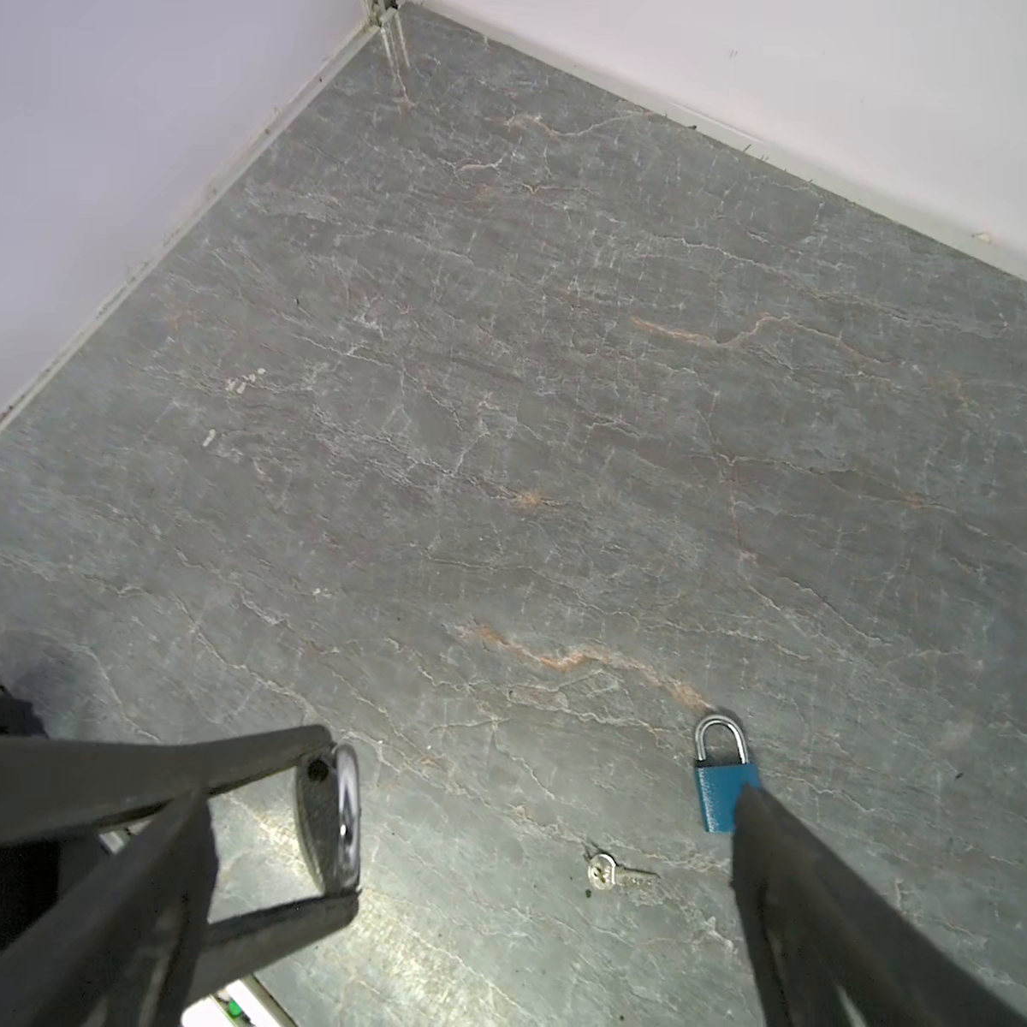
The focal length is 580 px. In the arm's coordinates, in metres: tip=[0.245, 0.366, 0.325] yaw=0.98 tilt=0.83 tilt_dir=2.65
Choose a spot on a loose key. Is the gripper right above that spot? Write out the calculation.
Loose key: pixel (615, 871)
Going straight down, the gripper lands at: (517, 749)
Error right in the picture ≈ 0.059 m
Error up in the picture ≈ -0.066 m
Picture right, in the arm's axes = (cos(yaw), sin(yaw)) = (cos(0.98), sin(0.98)) = (0.557, 0.830)
Picture up, in the arm's axes = (-sin(yaw), cos(yaw)) = (-0.830, 0.557)
Move = error right × picture right + error up × picture up = 0.059 × (0.557, 0.830) + (-0.066) × (-0.830, 0.557) = (0.088, 0.012) m
Goal = tip + move = (0.245, 0.366) + (0.088, 0.012) = (0.333, 0.378) m
Distance to move = √(0.088² + 0.012²) = 0.089 m
Lined up (within 0.02 m)? 0.089 ≥ 0.02, so no
